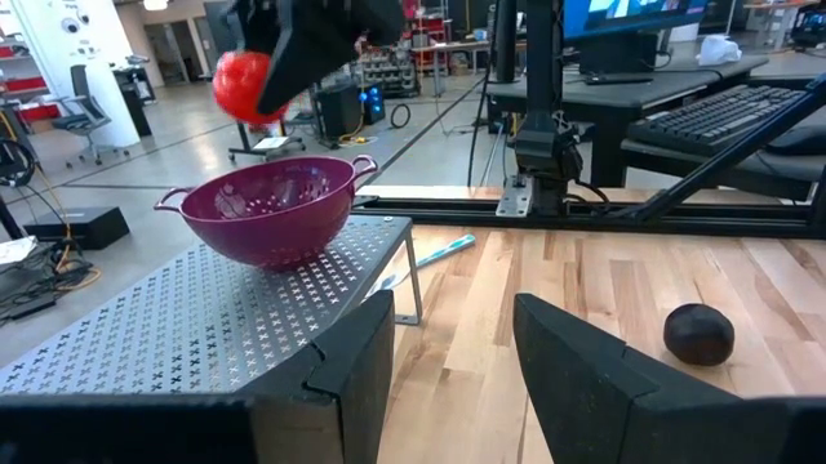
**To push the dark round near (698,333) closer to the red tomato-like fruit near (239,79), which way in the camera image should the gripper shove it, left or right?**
Left.

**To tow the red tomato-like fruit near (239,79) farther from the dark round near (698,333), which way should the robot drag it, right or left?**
Left.

